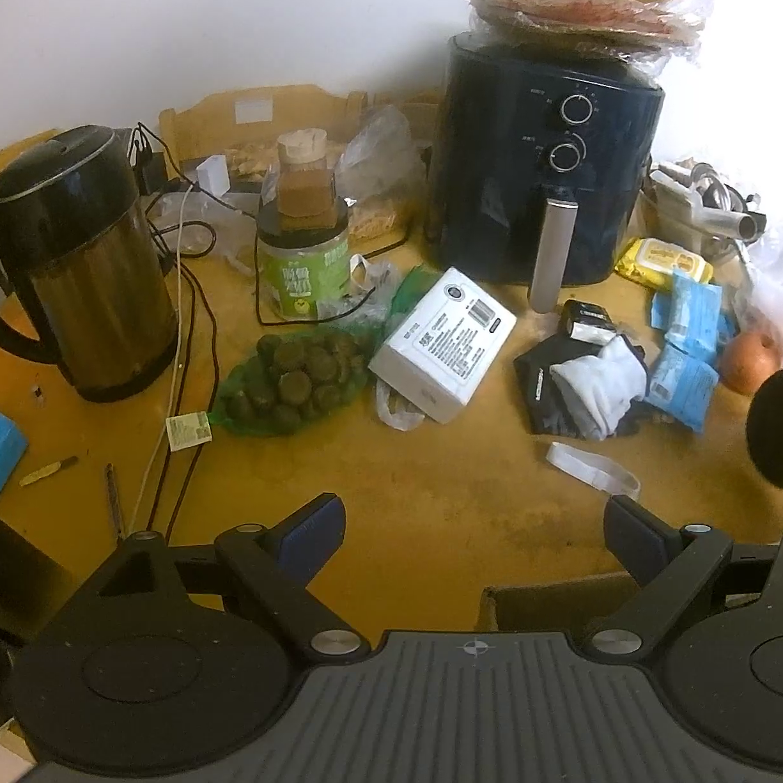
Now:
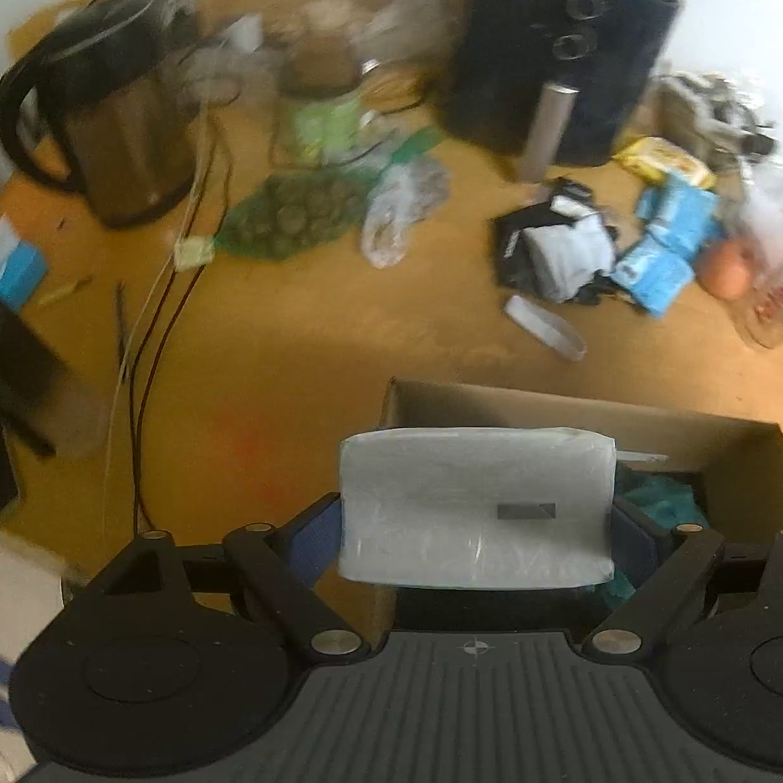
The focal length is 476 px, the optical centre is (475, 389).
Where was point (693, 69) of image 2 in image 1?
[669, 158]
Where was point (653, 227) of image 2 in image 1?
[670, 335]
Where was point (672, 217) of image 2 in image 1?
[686, 320]
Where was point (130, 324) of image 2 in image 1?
[127, 514]
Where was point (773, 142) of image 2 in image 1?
[765, 218]
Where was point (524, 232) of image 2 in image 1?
[551, 369]
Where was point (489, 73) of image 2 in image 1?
[482, 198]
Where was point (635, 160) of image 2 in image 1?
[634, 267]
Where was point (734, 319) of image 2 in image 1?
hidden
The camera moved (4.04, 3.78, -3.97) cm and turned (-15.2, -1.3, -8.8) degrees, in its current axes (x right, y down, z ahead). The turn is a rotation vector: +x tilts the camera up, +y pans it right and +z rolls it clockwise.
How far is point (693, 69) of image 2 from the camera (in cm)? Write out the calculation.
Match in image 1: (669, 158)
Lens distortion: too large to triangulate
Depth ≈ 67.1 cm
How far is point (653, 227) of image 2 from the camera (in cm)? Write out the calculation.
Match in image 1: (670, 335)
Lens distortion: too large to triangulate
Depth ≈ 52.5 cm
